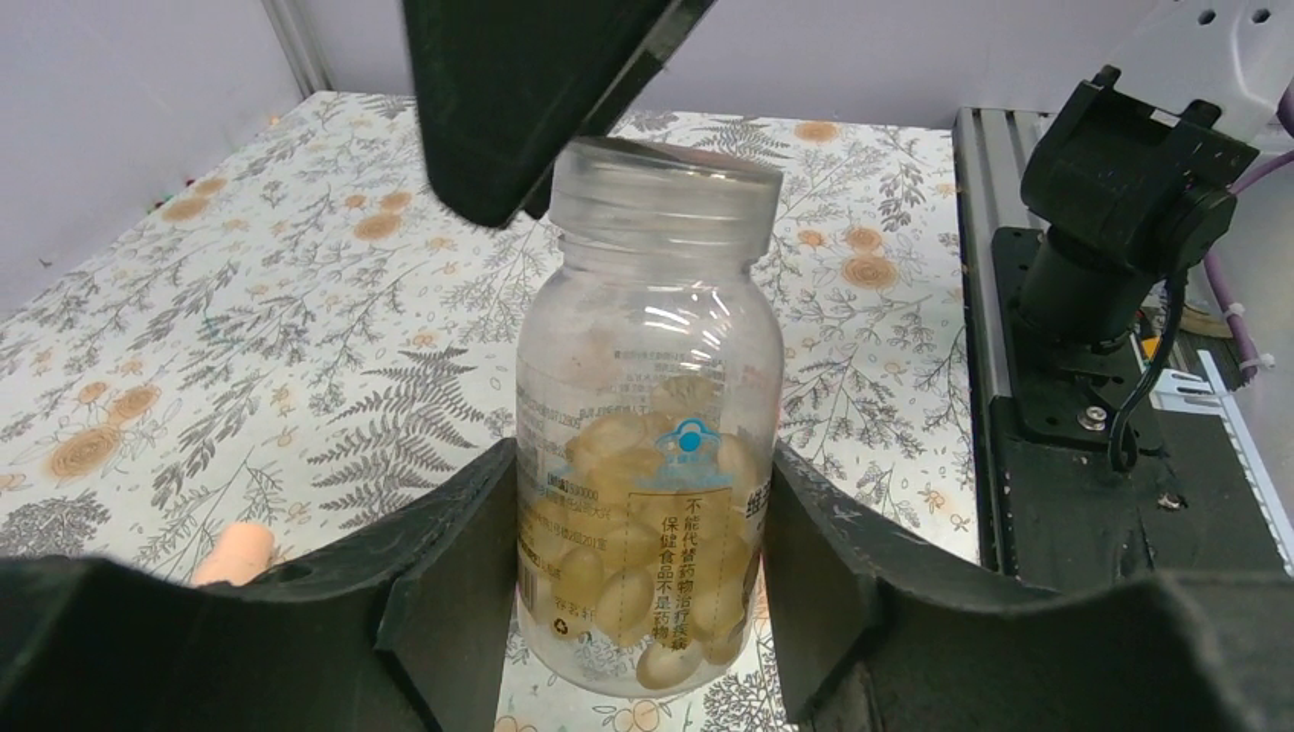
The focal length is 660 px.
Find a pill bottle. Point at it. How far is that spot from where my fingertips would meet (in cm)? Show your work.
Where the fingertips would meet: pixel (640, 455), depth ≈ 14.9 cm
Pill bottle: pixel (649, 349), depth ≈ 10.3 cm
Forward = object depth − fingertip depth = 10.3 − 14.9 = -4.6 cm
Right of the fingertips ≈ 0.2 cm
Down from the fingertips ≈ -2.2 cm
Straight-line distance = √(forward² + right² + down²) = √((-4.6)² + 0.2² + (-2.2)²) = 5.1 cm
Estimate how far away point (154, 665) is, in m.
0.041
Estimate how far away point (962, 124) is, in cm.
61.4
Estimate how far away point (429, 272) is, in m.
0.511
